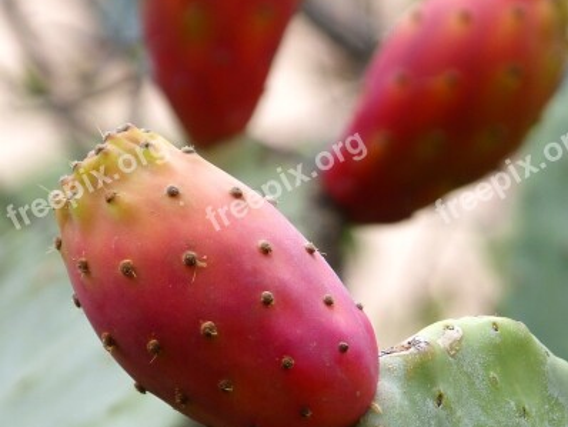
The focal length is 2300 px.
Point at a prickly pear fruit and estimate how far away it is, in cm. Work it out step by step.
Location: (213, 294)
Opposite edges: (76, 163), (350, 426)
Apparent span = √((350 - 76)² + (426 - 163)²) = 380 px
Real span ≈ 7.2 cm
Distance from the camera = focal length · real span / apparent span = 2300 · 7.2 / 380 = 43.6 cm
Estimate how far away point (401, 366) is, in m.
0.46
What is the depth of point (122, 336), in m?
0.43
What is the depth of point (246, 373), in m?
0.44
